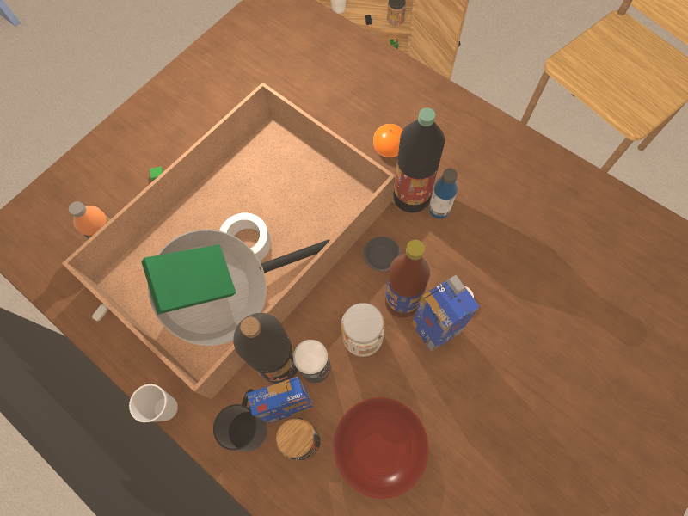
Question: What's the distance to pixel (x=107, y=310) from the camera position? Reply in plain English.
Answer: About 115.3 centimeters from the camera.

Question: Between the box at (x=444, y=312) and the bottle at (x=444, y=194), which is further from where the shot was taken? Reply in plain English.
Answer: The bottle is deeper.

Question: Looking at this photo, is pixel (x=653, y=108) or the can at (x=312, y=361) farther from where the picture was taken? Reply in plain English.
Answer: Pixel (x=653, y=108) is more distant.

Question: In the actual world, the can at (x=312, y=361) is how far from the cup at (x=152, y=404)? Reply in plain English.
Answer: Somewhere around 35.7 centimeters.

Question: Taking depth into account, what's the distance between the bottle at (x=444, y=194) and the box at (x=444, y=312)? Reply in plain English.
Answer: That's roughly 30.3 centimeters.

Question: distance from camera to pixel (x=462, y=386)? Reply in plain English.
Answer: Its depth is about 107.1 centimeters.

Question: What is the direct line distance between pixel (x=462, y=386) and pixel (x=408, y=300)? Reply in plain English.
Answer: Roughly 22.6 centimeters.

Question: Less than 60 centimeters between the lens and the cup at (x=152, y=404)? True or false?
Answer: false

